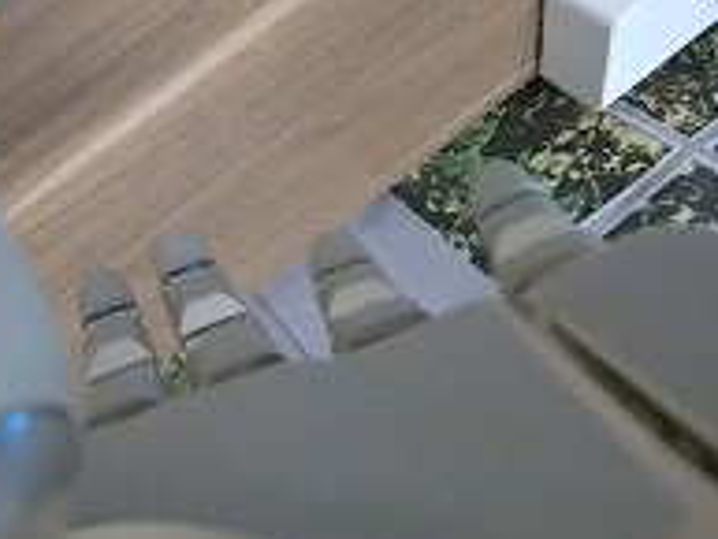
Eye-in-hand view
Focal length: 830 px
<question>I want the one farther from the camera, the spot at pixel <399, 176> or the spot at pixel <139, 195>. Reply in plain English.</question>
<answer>The spot at pixel <399, 176> is the more distant one.</answer>
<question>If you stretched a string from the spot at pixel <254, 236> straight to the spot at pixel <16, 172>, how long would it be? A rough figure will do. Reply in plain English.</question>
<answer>Approximately 167 millimetres.</answer>
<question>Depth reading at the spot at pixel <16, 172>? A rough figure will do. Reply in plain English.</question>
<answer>Looks like 325 millimetres.</answer>
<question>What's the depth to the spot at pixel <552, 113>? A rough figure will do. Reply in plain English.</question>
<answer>That's 555 millimetres.</answer>
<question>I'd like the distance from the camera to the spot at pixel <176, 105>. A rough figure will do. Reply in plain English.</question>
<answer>365 millimetres or so.</answer>
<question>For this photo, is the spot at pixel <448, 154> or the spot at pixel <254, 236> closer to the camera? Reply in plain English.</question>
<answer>That would be the spot at pixel <254, 236>.</answer>
